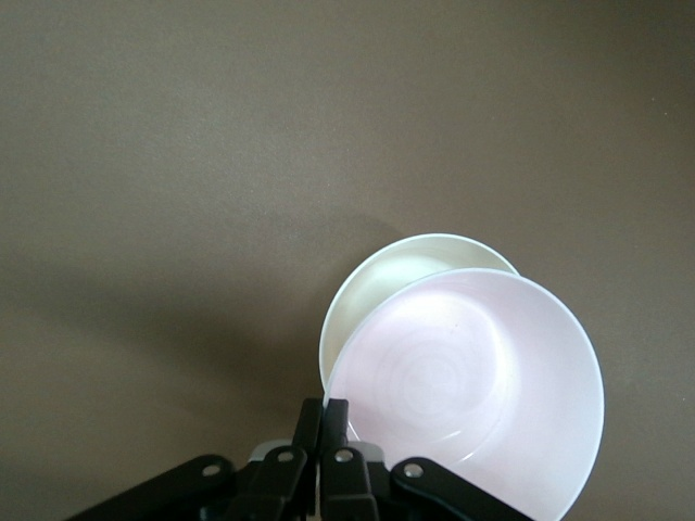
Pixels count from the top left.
1. How far is the spot at pixel (98, 337) from where the picture was taken?
0.223 meters
2. How much distance separates the camera from the spot at pixel (88, 462)?
0.226 meters
3. Camera distance of the spot at pixel (184, 421)?
0.234 meters
4. Please report the distance between the lens and the spot at pixel (197, 319).
0.232 meters
5. Distance between the spot at pixel (98, 337) and the spot at pixel (88, 462) please
0.069 meters
6. Distance to the spot at pixel (641, 317) exceeds distance to the spot at pixel (116, 30) by how much?
0.076 meters
7. Compute the norm of the vector from the spot at pixel (197, 319) to the spot at pixel (116, 30).
0.156 meters
8. depth of the spot at pixel (202, 237)
0.230 meters
